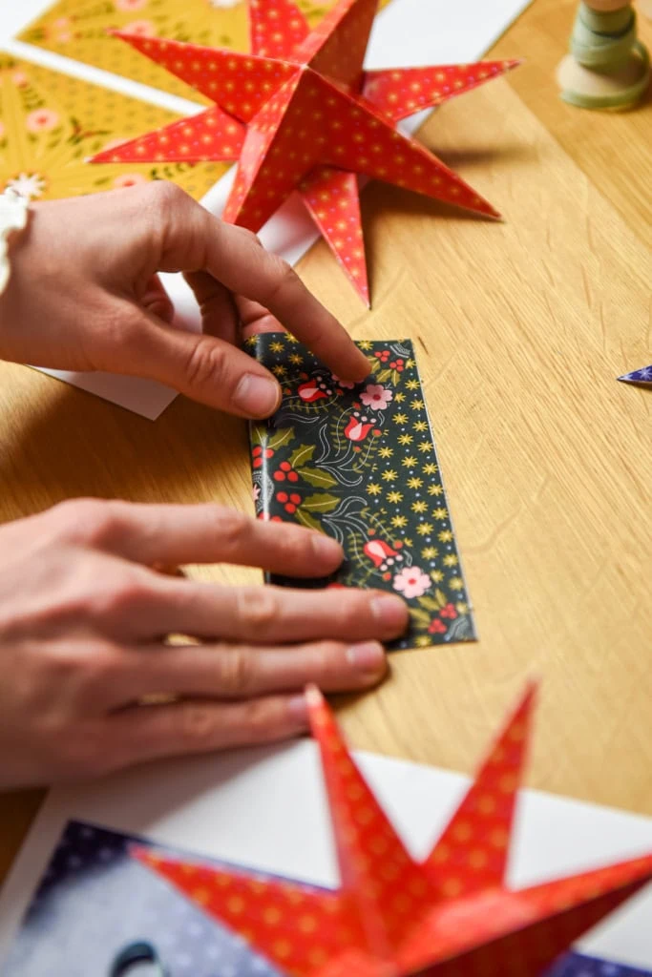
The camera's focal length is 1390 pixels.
To fit around the dark floral patterned paper seen at <362, 480>, the fingers should spread 0.061 m.
The range from the camera to the dark floral patterned paper seen at <362, 480> is 0.456 m.
